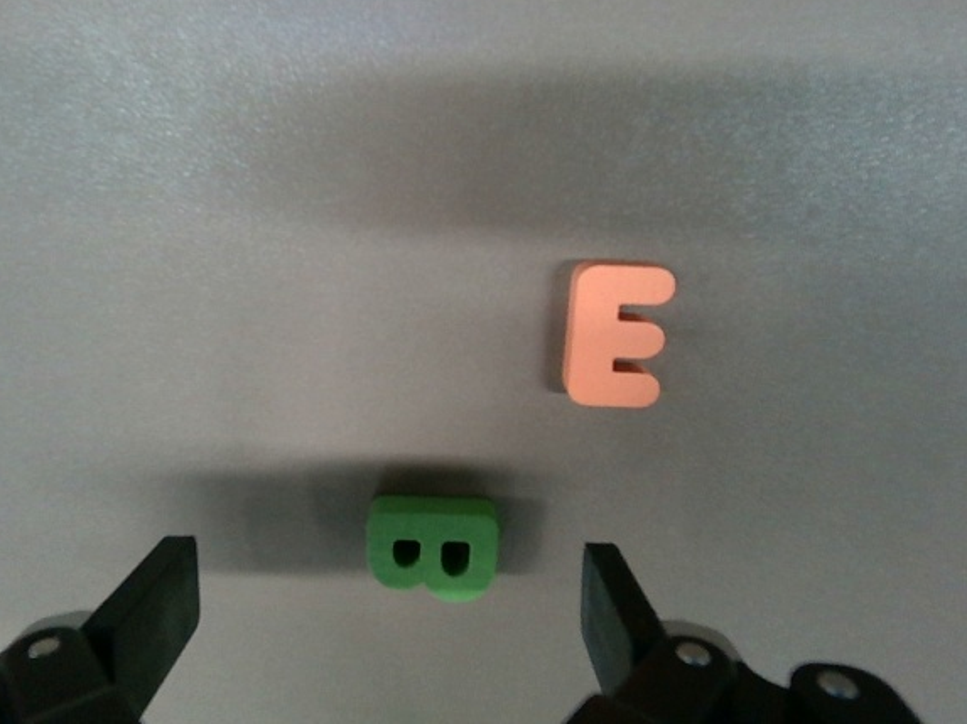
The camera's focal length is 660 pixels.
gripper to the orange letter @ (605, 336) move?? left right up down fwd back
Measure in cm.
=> 4.8 cm to the right, 6.2 cm up and 1.6 cm back
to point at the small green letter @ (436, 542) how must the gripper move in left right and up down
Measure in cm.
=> 1.1 cm to the right and 1.1 cm up
